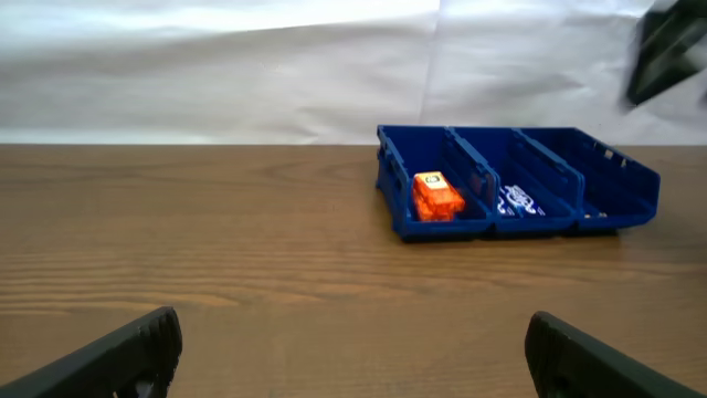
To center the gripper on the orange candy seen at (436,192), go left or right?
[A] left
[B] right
[B] right
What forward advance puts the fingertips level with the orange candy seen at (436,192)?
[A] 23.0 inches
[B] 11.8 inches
[B] 11.8 inches
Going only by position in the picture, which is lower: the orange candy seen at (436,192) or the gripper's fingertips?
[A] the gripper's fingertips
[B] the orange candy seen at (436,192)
[A] the gripper's fingertips
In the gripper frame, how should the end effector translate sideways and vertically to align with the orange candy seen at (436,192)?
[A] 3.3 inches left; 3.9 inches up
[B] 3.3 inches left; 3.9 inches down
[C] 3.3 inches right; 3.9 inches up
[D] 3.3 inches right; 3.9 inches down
[D] 3.3 inches right; 3.9 inches down
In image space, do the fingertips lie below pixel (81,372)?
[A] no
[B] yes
[A] no
